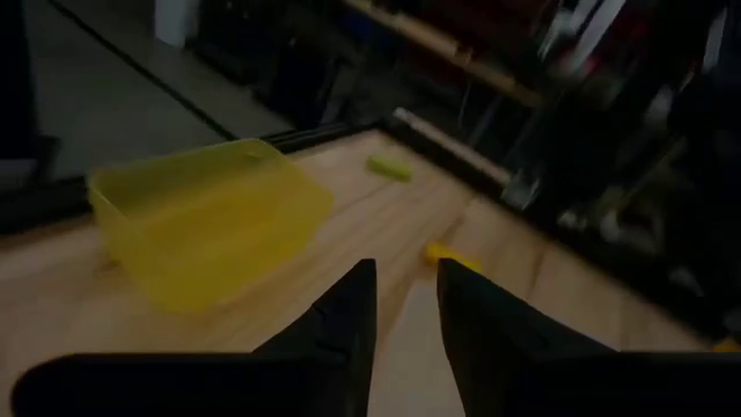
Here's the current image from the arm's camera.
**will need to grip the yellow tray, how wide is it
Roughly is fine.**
approximately 204 mm

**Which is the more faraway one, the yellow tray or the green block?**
the green block

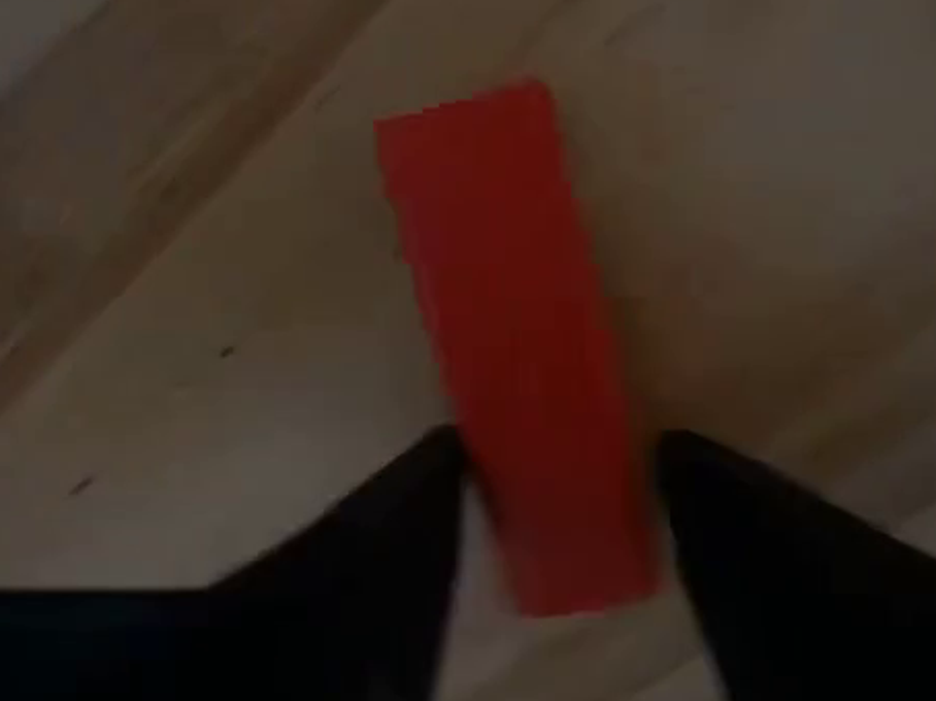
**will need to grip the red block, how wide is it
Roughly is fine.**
approximately 22 mm

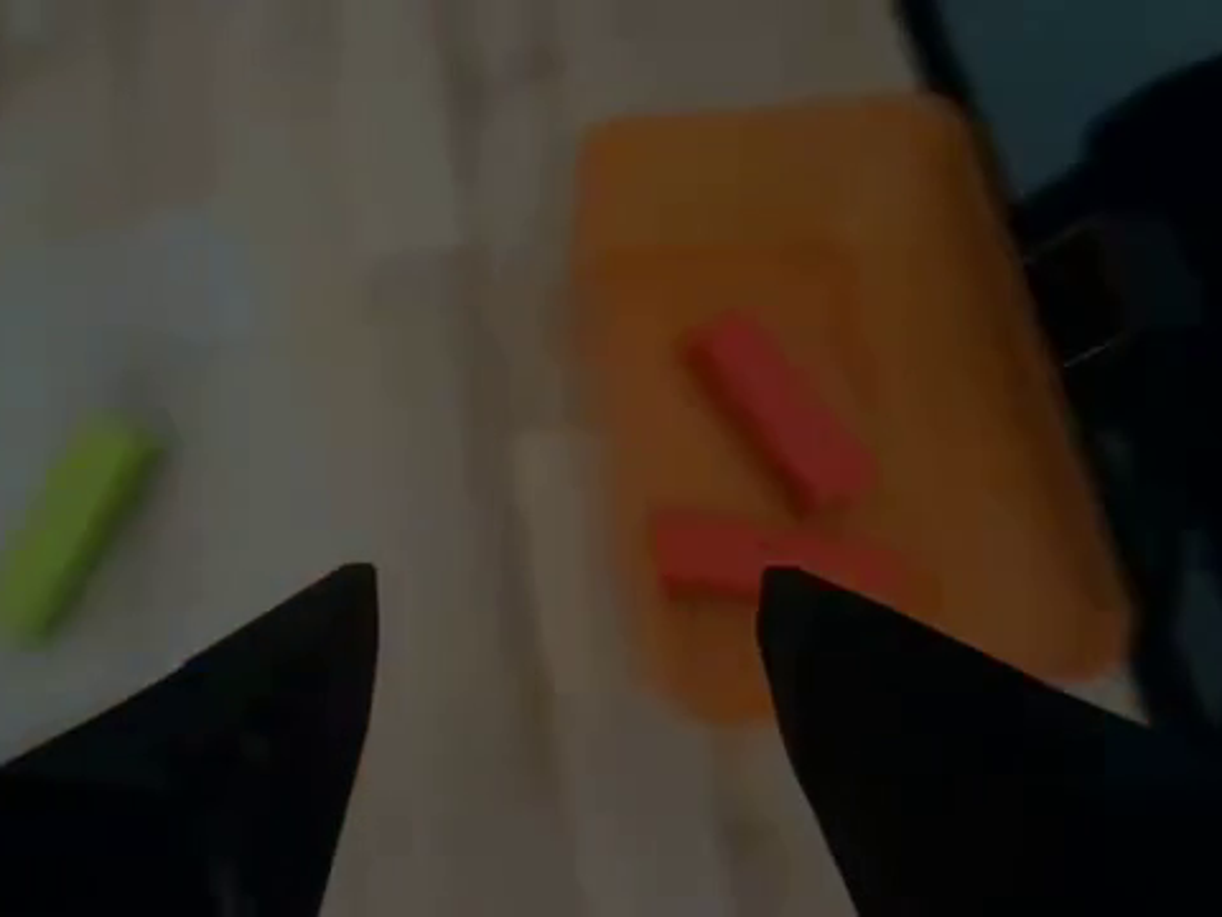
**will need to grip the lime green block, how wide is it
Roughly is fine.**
approximately 26 mm

